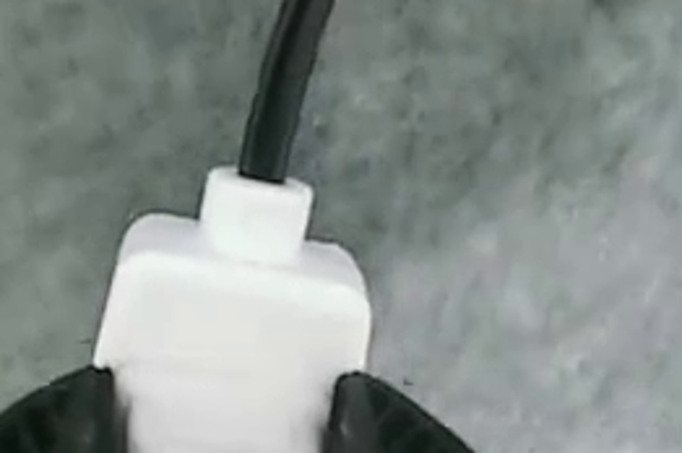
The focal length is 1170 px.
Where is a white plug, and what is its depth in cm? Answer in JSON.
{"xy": [238, 321], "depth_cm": 11.6}
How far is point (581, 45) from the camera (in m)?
0.125
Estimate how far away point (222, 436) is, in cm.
11.3
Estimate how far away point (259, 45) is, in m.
0.124
